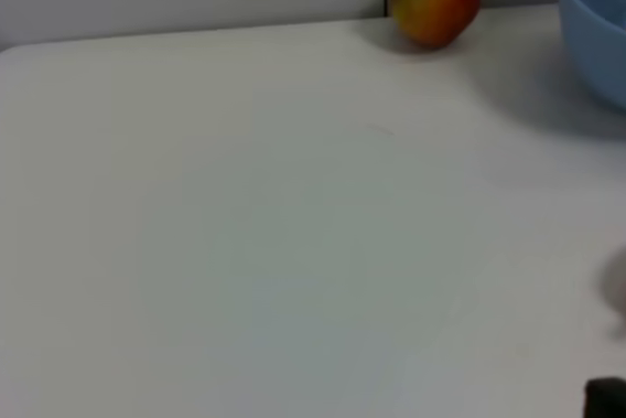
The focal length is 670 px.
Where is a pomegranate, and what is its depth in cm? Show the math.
Position in the image: (433, 14)
Edge pixels: (396, 22), (471, 22)
Apparent span = 471 - 396 = 75 px
Real span ≈ 6.2 cm
Distance = focal length · real span / apparent span = 670 · 6.2 / 75 = 55.4 cm
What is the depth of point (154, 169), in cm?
50.7
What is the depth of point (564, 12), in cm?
48.6
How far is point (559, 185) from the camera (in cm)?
47.1
